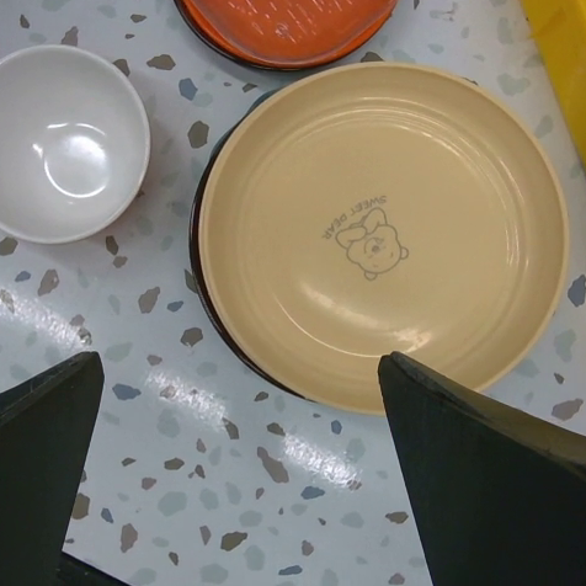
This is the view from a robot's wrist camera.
Suppose two copies of the white bowl at (53,134) slid sideways at the same speed in opposite directions. Which way, left or right, is the one that exits the photo last going? right
If you stood in front of the camera looking at it, would the cream plate at (384,211) be on your right? no
In an upside-down mirrored copy of this picture, flipped only top to bottom, which half holds the part of the white bowl at (53,134): left or right? left
